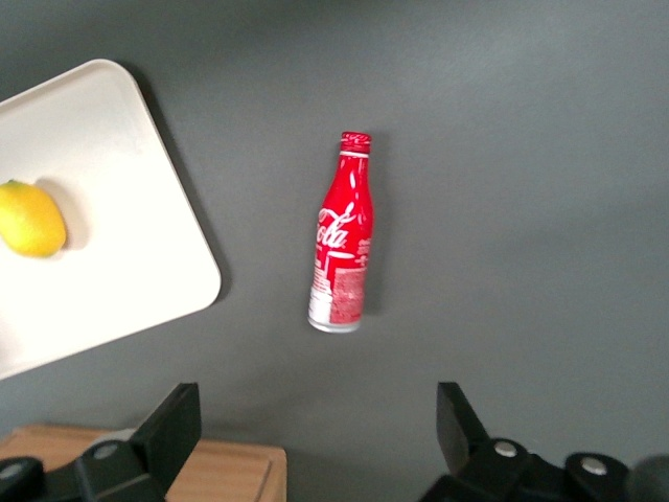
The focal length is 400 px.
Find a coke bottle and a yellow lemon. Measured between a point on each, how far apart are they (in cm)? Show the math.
Coke bottle: at (343, 235), depth ~ 35.5 cm
Yellow lemon: at (30, 219), depth ~ 39.0 cm
Gap in the image plane ~ 30.6 cm
Depth gap = 39.0 - 35.5 = 3.5 cm
Distance = sqrt(gap in the image plane**2 + depth gap**2) = sqrt(30.6**2 + 3.5**2) = 30.8 cm
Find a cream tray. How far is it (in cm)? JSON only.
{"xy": [93, 209], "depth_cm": 42.3}
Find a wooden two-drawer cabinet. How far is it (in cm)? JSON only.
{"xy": [227, 472], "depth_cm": 42.6}
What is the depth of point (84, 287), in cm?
44.2
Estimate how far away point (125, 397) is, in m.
0.466
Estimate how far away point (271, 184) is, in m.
0.403
